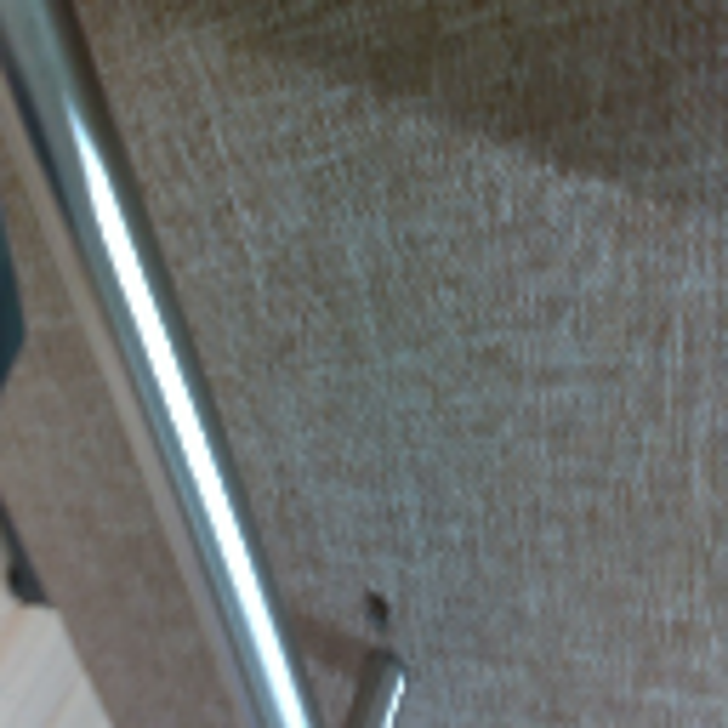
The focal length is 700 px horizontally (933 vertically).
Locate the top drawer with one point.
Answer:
(486, 372)

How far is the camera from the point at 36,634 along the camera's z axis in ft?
1.460
